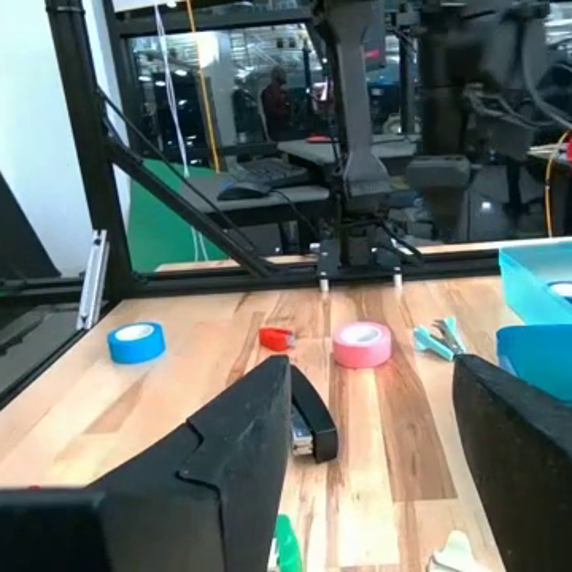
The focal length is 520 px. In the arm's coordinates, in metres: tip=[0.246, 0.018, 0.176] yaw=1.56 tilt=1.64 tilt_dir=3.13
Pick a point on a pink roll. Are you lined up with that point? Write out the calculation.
Pink roll: pixel (361, 336)
Spot straight below the gripper: below the picture
Offset right in the picture ≈ 0.007 m
Offset up in the picture ≈ 0.409 m
Picture right, in the arm's axes = (cos(yaw), sin(yaw)) = (cos(1.56), sin(1.56)) = (0.011, 1.000)
Picture up, in the arm's axes = (-sin(yaw), cos(yaw)) = (-1.000, 0.011)
Move = offset right · picture right + offset up · picture up = 0.007 · (0.011, 1.000) + 0.409 · (-1.000, 0.011) = (-0.409, 0.011) m
New position = tip + move = (0.246, 0.018) + (-0.409, 0.011) = (-0.163, 0.029) m
Length of the move = √((-0.409)² + 0.011²) = 0.409 m
Lined up (within 0.02 m)? 0.409 ≥ 0.02, so no
